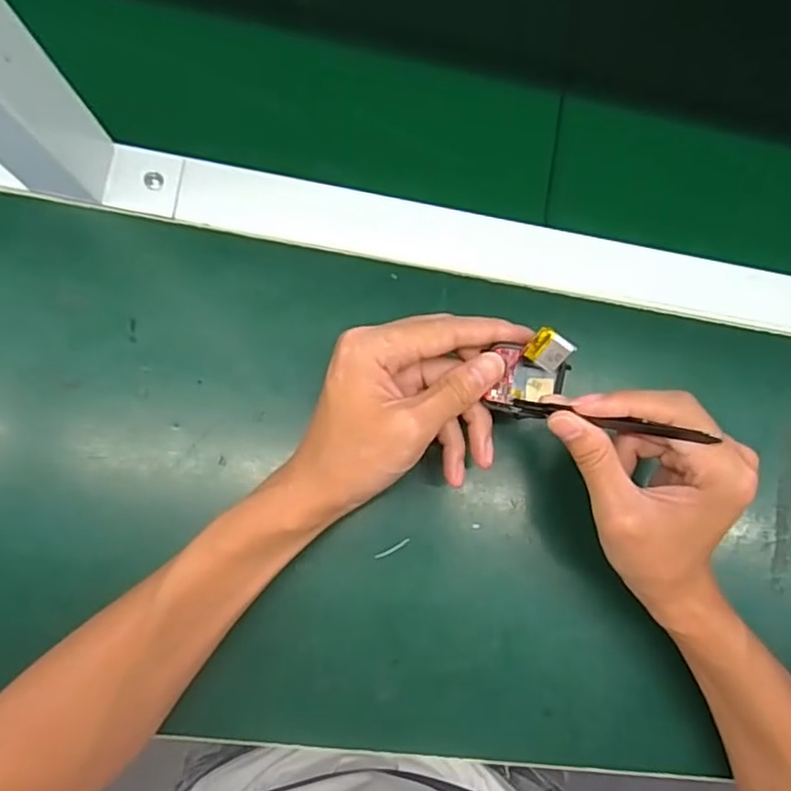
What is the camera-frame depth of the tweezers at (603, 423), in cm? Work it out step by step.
Edges: (487, 403), (722, 441)
Real size across the line of sight ≈ 11.9 cm
Size in the image = √((722 - 487)² + (441 - 403)²) = 238 px
Focal length ≈ 620 px
Distance = focal length · real size / size in the image = 620 · 11.9 / 238 = 31.0 cm
